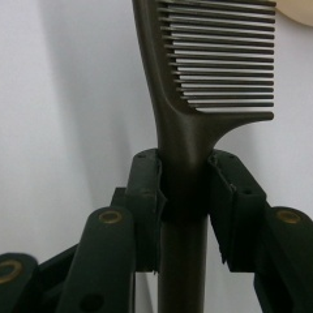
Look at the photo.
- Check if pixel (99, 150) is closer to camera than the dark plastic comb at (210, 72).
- No
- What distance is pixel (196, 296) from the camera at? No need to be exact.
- 9 cm
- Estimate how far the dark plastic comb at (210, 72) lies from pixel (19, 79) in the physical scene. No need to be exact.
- 10 cm
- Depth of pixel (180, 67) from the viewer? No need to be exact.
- 9 cm
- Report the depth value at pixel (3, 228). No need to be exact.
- 14 cm
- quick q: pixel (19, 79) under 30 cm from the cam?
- Yes
